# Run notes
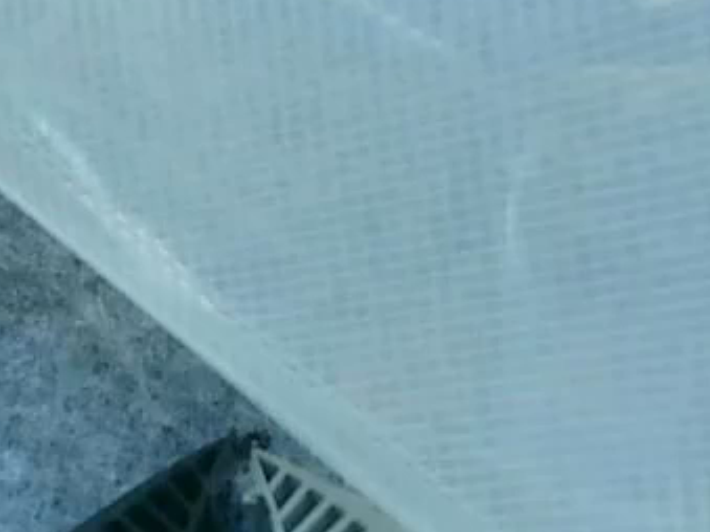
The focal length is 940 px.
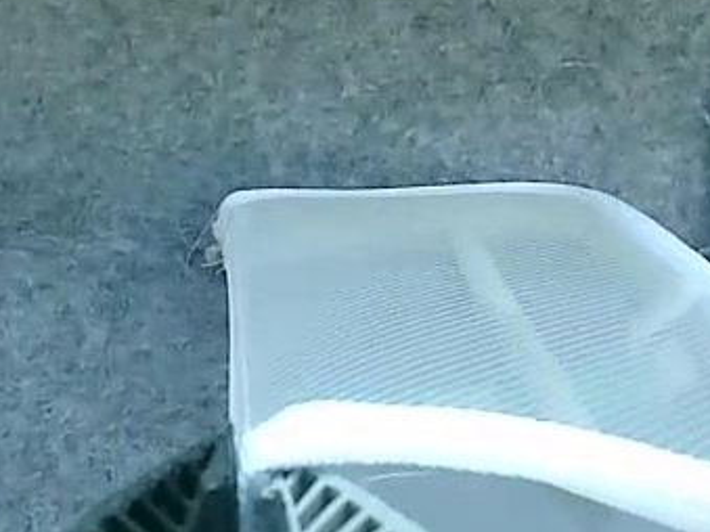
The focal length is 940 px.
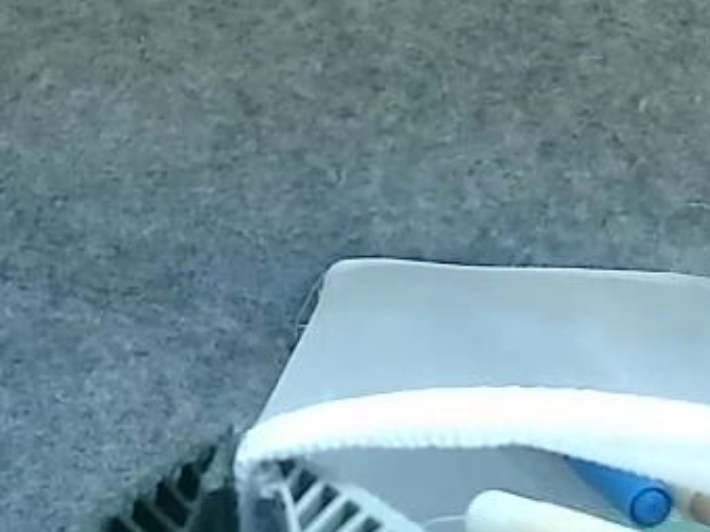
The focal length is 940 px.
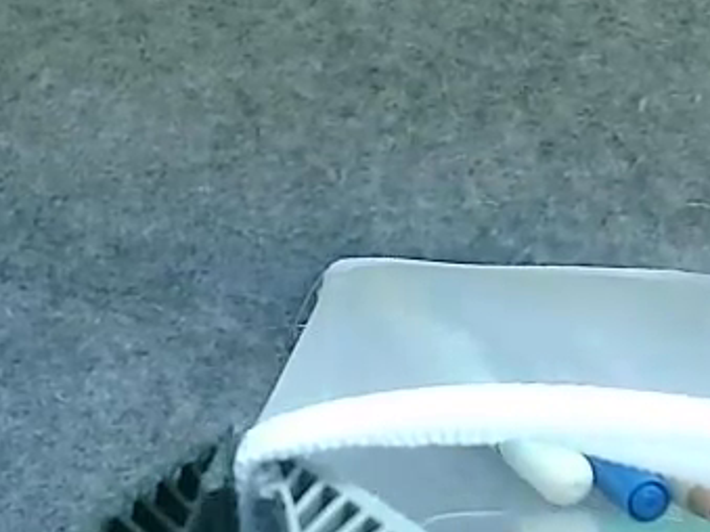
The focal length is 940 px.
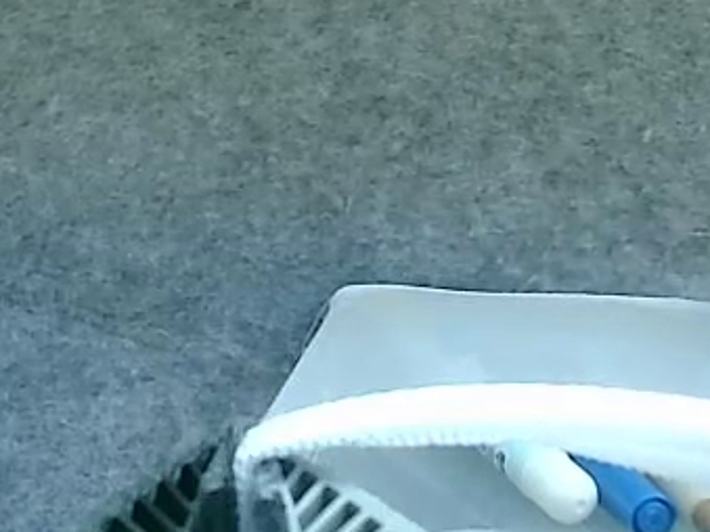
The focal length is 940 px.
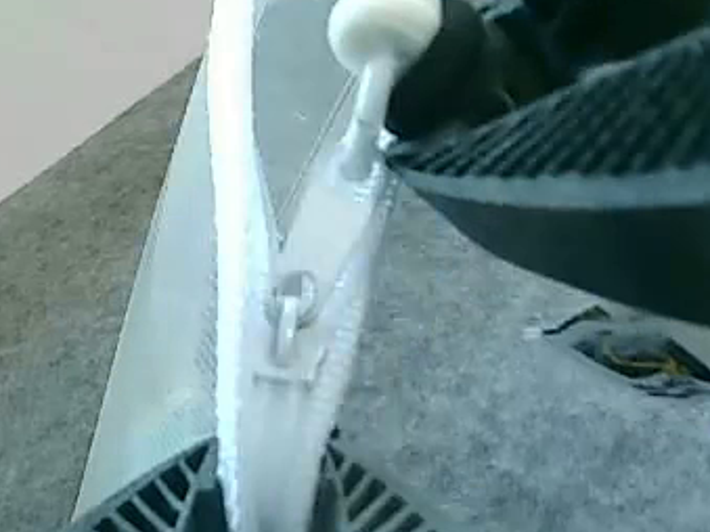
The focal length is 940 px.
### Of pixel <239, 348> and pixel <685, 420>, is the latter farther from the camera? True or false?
True.

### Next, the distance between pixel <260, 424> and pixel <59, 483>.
About 23.3 centimetres.

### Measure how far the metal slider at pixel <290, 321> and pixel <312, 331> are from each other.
About 0.3 centimetres.

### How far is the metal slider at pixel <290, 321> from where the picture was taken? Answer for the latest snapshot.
About 12.8 centimetres.

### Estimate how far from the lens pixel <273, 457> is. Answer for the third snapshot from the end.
About 13.4 centimetres.

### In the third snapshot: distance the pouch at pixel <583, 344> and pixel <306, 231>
About 9.0 centimetres.

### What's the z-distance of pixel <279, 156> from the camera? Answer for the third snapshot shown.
About 30.4 centimetres.

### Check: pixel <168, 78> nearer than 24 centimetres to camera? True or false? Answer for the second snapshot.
False.

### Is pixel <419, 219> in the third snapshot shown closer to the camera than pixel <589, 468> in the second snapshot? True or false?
False.

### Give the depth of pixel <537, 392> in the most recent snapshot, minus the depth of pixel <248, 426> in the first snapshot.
18.1 centimetres.

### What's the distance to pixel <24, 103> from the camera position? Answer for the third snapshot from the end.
About 30.5 centimetres.

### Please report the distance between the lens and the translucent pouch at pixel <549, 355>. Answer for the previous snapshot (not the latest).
About 27.4 centimetres.

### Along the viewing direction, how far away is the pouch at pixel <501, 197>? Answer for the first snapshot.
About 12.7 centimetres.

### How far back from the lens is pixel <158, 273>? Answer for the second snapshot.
About 29.6 centimetres.

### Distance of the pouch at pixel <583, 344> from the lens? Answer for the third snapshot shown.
About 28.5 centimetres.

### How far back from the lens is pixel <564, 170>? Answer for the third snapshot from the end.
About 30.7 centimetres.

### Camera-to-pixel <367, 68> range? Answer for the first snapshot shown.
About 13.0 centimetres.

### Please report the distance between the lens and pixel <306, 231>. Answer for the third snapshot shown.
About 29.7 centimetres.

